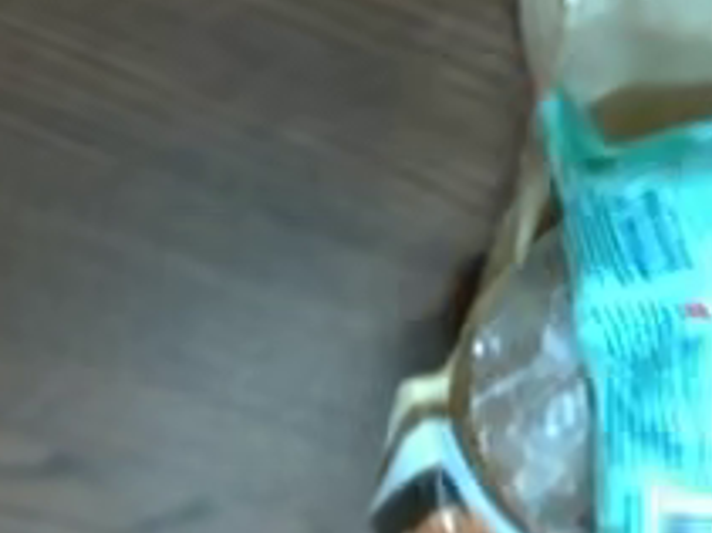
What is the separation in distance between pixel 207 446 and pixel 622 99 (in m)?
0.145

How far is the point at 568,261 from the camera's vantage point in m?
0.222

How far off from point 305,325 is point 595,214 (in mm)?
94

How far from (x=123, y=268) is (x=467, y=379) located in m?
0.087

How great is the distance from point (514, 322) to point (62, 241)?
0.109m

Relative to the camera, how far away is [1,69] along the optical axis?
26.4 centimetres

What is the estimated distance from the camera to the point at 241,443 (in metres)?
0.294

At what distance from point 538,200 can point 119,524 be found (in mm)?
150

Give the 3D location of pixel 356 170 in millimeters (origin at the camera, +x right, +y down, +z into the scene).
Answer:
(1, -22, 259)

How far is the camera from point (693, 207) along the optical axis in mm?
195

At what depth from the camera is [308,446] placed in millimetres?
292

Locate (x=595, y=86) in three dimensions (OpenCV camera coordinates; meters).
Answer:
(0.048, -0.036, 0.217)

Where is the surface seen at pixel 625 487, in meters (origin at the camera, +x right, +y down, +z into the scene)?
(0.058, 0.047, 0.228)

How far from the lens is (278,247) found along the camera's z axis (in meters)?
0.270

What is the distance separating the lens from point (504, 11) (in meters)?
0.239

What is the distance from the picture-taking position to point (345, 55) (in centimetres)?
24.9

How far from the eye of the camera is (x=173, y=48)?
25.5 cm

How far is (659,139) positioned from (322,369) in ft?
0.382
